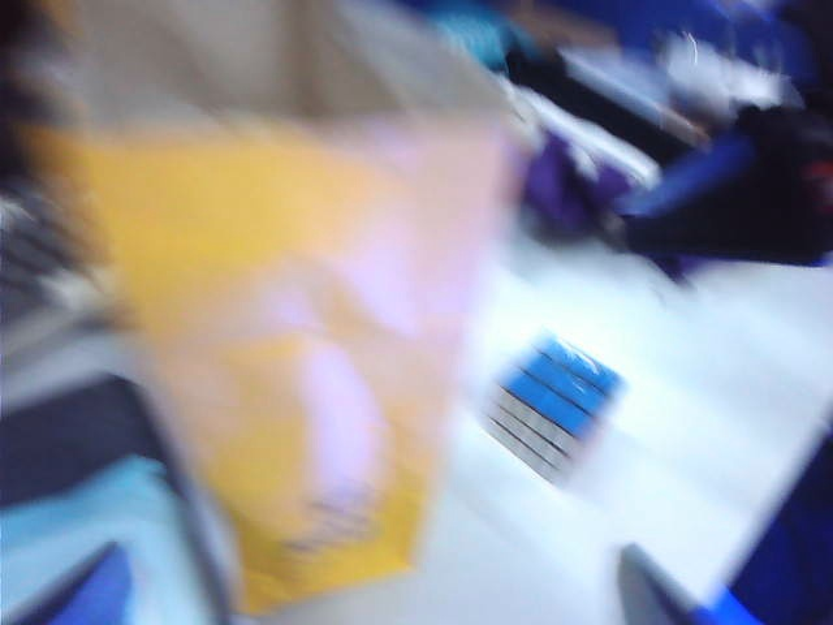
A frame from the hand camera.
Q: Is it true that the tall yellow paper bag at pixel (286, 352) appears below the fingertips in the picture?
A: No.
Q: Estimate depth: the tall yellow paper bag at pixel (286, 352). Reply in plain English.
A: Roughly 16.8 cm from the viewpoint.
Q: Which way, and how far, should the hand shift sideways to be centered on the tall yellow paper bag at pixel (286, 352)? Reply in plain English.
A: Probably 3.2 cm to the left.
